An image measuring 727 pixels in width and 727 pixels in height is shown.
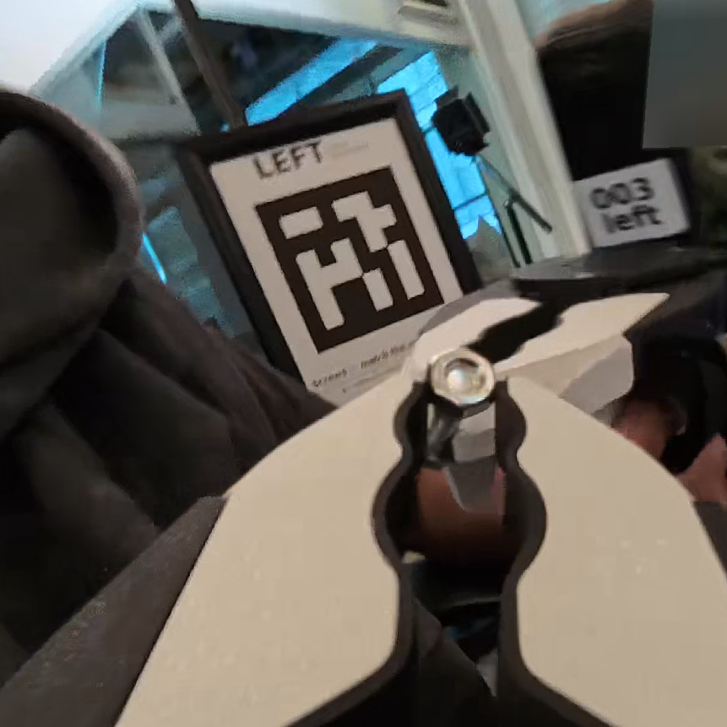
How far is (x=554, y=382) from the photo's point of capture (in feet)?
0.531

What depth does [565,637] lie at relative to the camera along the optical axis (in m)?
0.069

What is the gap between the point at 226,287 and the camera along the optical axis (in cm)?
480.0

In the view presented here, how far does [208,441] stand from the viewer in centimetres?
38.6

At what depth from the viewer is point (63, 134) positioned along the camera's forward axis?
38.7cm

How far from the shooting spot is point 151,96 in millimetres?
4292

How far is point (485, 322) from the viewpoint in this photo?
20.8cm

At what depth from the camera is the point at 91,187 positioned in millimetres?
391

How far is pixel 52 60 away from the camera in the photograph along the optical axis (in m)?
3.408
